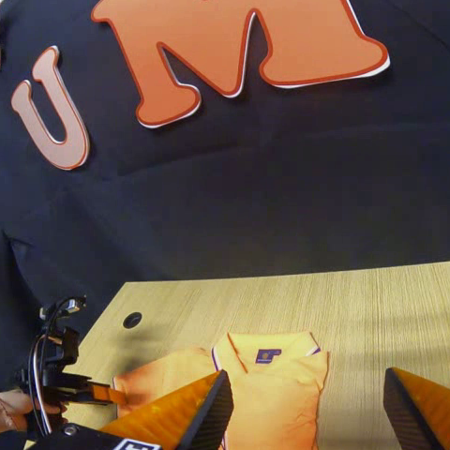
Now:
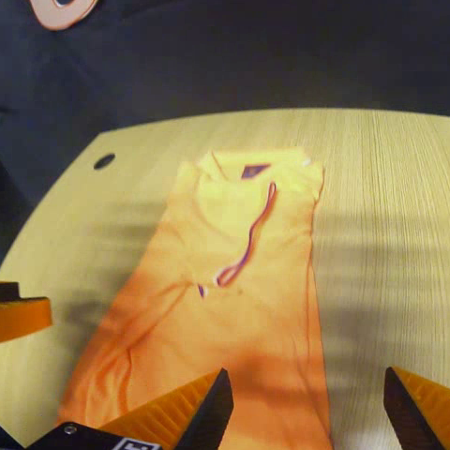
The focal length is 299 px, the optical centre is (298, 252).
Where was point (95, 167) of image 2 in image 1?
[124, 324]
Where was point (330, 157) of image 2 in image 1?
[336, 334]
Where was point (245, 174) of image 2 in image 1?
[259, 359]
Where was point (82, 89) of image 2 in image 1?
[101, 241]
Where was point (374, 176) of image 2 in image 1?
[376, 354]
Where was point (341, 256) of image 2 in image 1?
[342, 441]
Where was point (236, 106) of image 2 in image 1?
[247, 269]
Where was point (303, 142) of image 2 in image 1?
[311, 315]
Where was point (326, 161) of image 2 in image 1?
[332, 339]
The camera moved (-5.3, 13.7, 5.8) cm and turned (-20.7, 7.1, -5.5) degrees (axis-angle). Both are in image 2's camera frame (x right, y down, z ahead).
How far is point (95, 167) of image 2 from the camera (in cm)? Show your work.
Same point in image 1: (124, 324)
Lens distortion: too large to triangulate
Depth ≈ 51.4 cm
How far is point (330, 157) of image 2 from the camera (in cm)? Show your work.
Same point in image 1: (336, 334)
Lens distortion: too large to triangulate
Depth ≈ 42.5 cm
